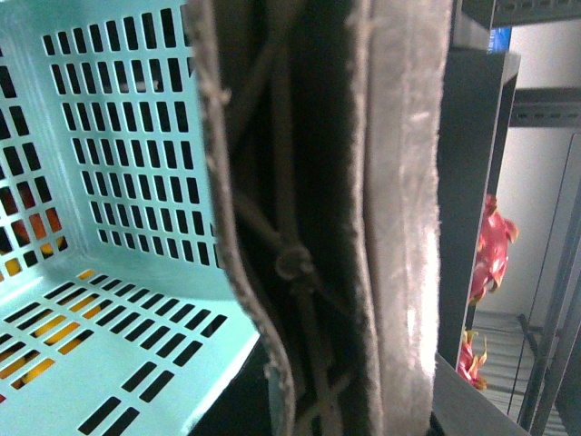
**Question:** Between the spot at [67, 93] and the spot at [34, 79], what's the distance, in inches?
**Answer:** 1.0 in

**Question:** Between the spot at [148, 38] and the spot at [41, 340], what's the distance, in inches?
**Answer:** 8.7 in

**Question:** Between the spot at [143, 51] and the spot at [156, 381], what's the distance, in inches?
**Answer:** 8.5 in

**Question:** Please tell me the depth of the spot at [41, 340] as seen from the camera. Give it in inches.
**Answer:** 9.9 in

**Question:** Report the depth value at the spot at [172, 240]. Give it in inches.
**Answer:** 12.2 in

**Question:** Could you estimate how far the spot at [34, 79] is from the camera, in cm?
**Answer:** 27.0 cm

